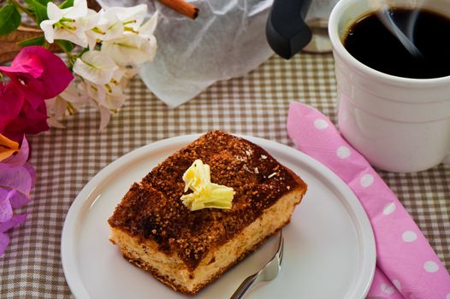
Compute the depth of the green leaf at (32, 42) in camera coordinates. A rough figure will do. Say it as you would aloud. -> Seventy-two centimetres.
How far would I have to move to get from the green leaf at (32, 42) to the white flower at (133, 45) in a straight line? A rough figure will do. Say it as you would aloud. -> Seven centimetres.
Is the pat of butter in front of point (192, 106), as seen from the camera? -> Yes.
Determine whether the slice of cake is located at a distance greater than 100 centimetres from the camera. -> No.
What distance separates point (204, 244) from the slice of cake at (204, 230)? A rough figure will do. Say it as you would aloud. -> One centimetre.
Is the distance from the camera to point (320, 83) smaller than the distance from the camera to point (204, 244)? -> No.
how far is it point (192, 106) to the pat of butter at (204, 189)
A rough figure will do. Say it as you would aloud. -> Sixteen centimetres.
